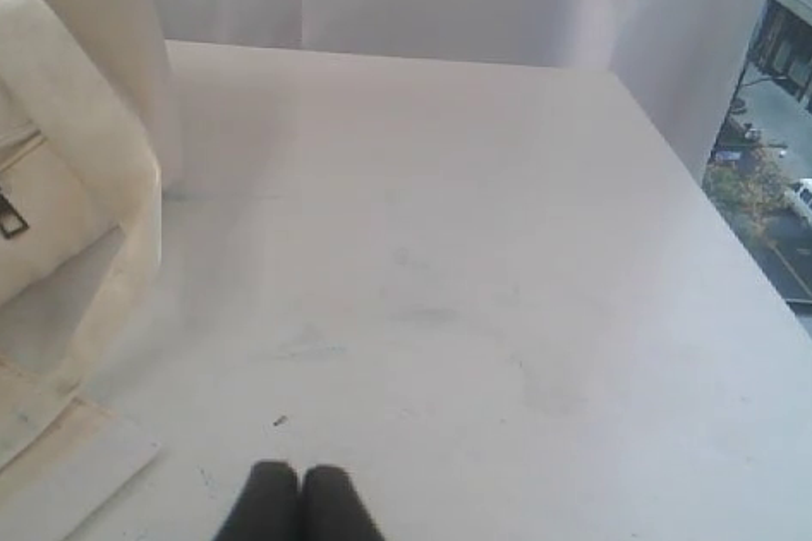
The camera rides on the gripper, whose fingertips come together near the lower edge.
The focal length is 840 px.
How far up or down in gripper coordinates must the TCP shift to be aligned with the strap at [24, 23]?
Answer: The gripper's vertical error to the strap at [24, 23], expressed in its own frame, is 0.059m up.
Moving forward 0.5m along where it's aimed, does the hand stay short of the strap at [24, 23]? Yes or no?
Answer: No.
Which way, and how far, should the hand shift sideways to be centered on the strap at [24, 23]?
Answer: 0.099m to the left to line up with the strap at [24, 23].
